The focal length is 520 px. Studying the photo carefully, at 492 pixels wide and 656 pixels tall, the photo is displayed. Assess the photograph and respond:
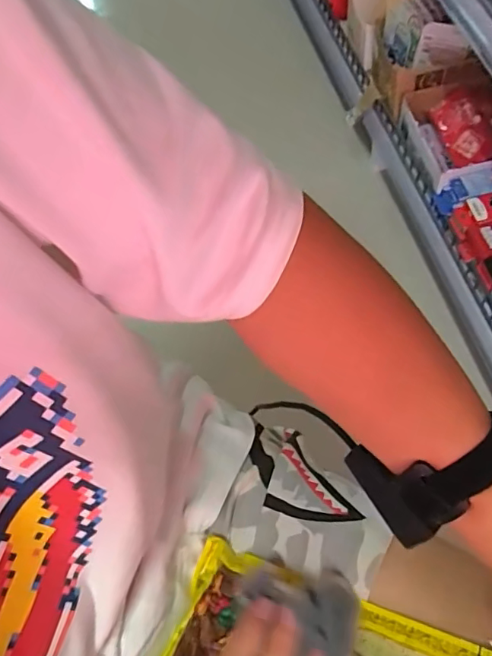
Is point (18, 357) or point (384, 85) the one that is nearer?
point (18, 357)

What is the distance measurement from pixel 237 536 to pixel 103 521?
0.407 ft

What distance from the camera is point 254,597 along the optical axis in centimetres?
33.8

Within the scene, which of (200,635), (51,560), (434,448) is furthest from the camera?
(200,635)

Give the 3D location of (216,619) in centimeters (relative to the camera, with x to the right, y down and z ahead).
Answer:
(-2.0, 20.5, 34.7)

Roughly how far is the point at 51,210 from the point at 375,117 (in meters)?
1.015

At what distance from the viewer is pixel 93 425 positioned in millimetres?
260

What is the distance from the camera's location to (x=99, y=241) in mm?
220

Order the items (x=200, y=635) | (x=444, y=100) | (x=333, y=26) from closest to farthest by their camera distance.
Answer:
(x=200, y=635) → (x=444, y=100) → (x=333, y=26)

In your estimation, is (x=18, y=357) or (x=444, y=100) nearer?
(x=18, y=357)

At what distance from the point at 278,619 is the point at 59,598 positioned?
136mm

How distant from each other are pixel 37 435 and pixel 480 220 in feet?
2.591

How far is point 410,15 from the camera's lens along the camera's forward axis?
3.207 ft

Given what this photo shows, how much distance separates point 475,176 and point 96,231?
32.21 inches

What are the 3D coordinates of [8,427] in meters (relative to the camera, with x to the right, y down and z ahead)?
(-0.103, 0.045, 0.238)

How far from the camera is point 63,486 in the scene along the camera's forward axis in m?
0.270

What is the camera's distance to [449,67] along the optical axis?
940 millimetres

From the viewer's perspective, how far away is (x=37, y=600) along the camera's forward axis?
0.279m

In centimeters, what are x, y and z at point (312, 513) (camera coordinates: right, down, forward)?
(5.2, 14.2, 37.8)

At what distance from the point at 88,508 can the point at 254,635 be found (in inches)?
5.44

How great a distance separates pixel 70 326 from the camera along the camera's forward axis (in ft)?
0.778

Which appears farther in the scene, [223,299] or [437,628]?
[437,628]

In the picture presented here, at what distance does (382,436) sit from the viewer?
258 millimetres
